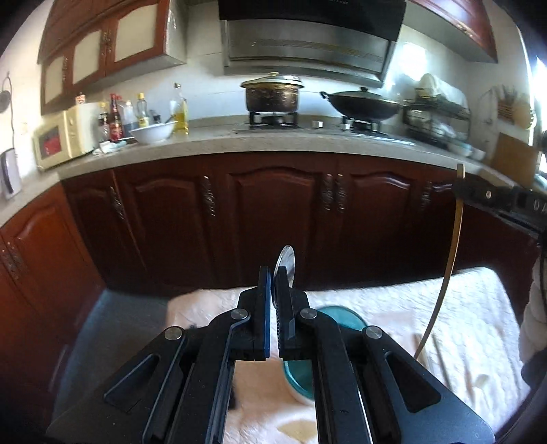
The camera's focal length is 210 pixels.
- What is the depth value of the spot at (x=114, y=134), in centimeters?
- Estimated at 76.3 cm.
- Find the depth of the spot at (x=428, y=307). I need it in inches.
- Somewhere near 13.3 in.
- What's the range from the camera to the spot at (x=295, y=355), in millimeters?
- The depth is 67 mm.
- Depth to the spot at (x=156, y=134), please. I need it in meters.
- Looks like 0.620 m.
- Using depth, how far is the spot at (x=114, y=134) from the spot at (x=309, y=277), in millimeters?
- Roughly 1168 mm.
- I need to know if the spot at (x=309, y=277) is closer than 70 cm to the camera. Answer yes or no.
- no
